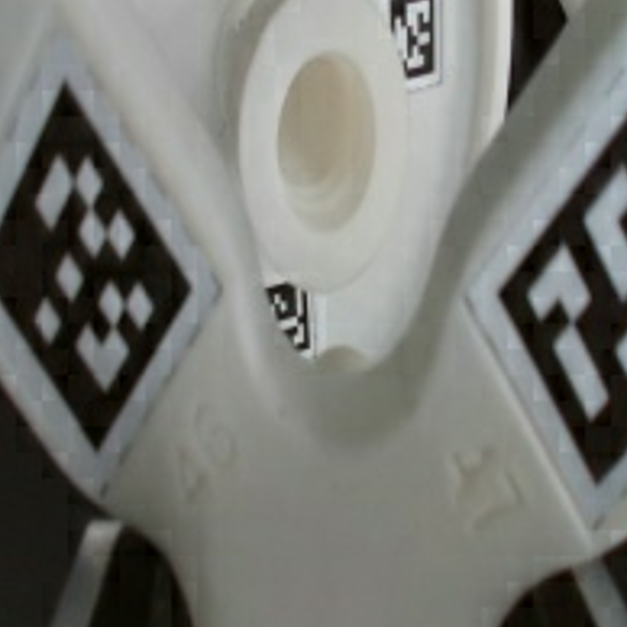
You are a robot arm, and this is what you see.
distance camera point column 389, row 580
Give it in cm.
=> About 7.2 cm.
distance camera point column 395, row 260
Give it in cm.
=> About 23.7 cm.
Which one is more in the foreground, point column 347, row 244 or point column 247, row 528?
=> Point column 247, row 528.
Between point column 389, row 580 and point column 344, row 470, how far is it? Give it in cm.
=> About 1.2 cm.
